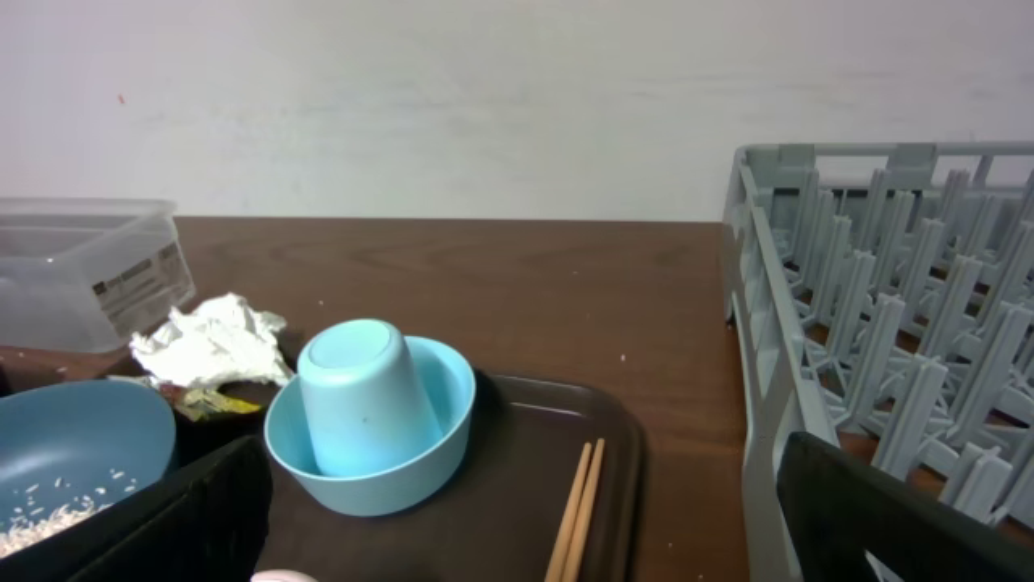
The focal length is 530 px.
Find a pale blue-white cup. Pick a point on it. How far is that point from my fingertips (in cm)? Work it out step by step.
Where the fingertips would meet: at (511, 481), depth ≈ 9.5 cm
Pale blue-white cup: at (372, 417), depth ≈ 26.7 cm
Forward = object depth - fingertip depth = 26.7 - 9.5 = 17.2 cm
Right of the fingertips ≈ -7.1 cm
Down from the fingertips ≈ 3.1 cm
Total distance = sqrt(forward^2 + right^2 + down^2) = sqrt(17.2^2 + (-7.1)^2 + 3.1^2) = 18.9 cm
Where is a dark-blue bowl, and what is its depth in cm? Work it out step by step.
Location: (88, 430)
Edges: (65, 383), (94, 501)
Span in the image = sqrt((94 - 65)^2 + (501 - 383)^2) = 122 px
True span ≈ 7.8 cm
Distance from the camera = focal length * true span / span in the image = 530 * 7.8 / 122 = 33.9 cm
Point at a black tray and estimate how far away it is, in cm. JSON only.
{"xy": [475, 534], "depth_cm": 27.4}
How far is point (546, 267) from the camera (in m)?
0.533
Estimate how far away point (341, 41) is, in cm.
57.9
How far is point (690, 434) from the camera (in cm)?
32.5
